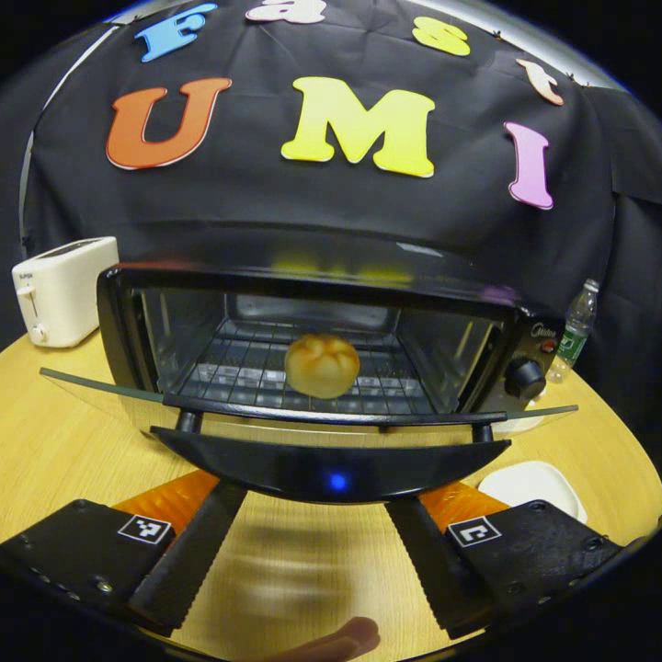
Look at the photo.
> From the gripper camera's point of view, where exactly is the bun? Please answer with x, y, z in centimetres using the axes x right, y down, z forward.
(0.2, 1.6, 24.1)
